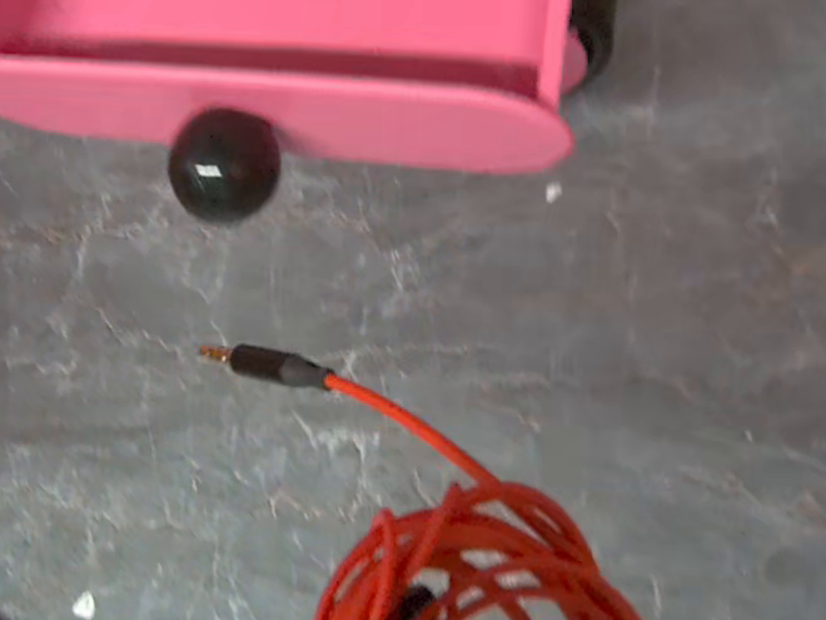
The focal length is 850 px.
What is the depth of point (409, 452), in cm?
32.3
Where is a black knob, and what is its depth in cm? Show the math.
Pixel: (229, 158)
Opposite edges: (169, 165), (279, 165)
Apparent size = 279 - 169 = 110 px
Real size: about 2.9 cm
Depth = focal length * real size / apparent size = 850 * 2.9 / 110 = 22.4 cm
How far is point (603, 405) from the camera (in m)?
0.31
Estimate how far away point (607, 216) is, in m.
0.34
